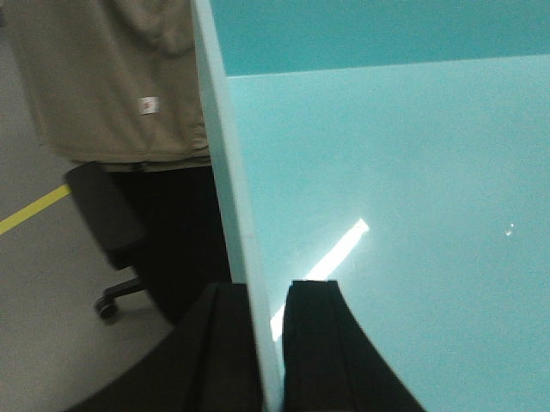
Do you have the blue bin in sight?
yes
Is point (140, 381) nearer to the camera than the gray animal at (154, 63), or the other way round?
no gray animal in view
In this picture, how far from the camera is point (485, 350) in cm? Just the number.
19.7
